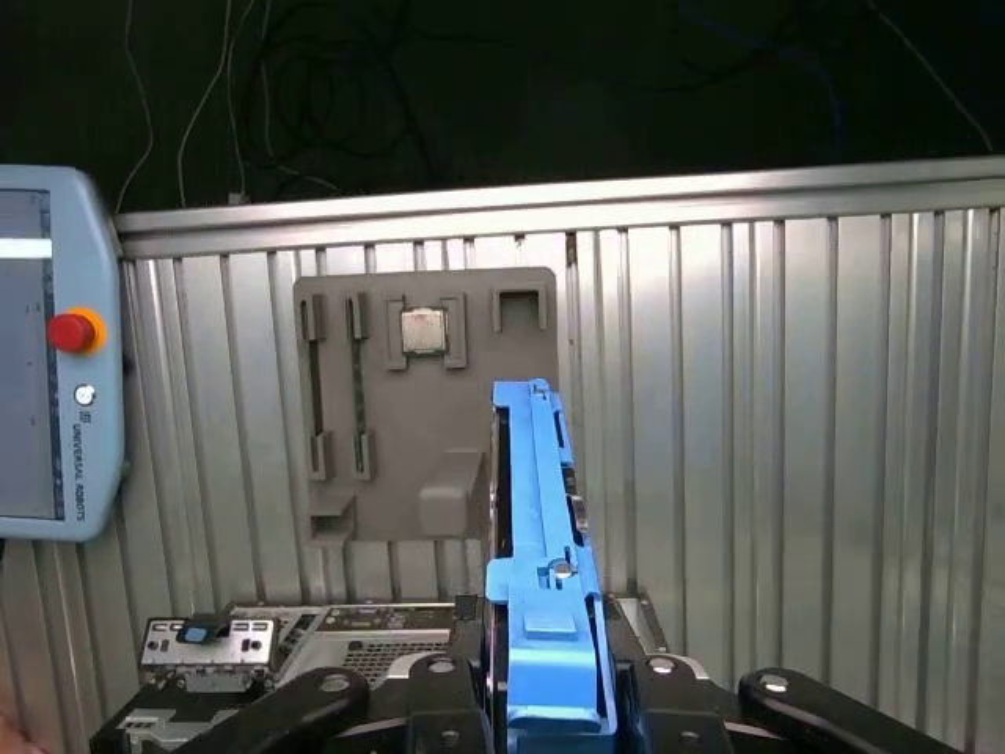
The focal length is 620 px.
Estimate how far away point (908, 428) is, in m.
0.489
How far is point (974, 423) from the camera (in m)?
0.486
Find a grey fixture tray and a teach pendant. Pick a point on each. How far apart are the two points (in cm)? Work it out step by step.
Grey fixture tray: pixel (416, 409), depth ~ 50.1 cm
Teach pendant: pixel (47, 409), depth ~ 48.9 cm
Difference in the image plane ~ 29.3 cm
Depth difference = 50.1 - 48.9 = 1.2 cm
Distance = sqrt(difference in the image plane**2 + depth difference**2) = sqrt(29.3**2 + 1.2**2) = 29.3 cm
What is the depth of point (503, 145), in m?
1.277
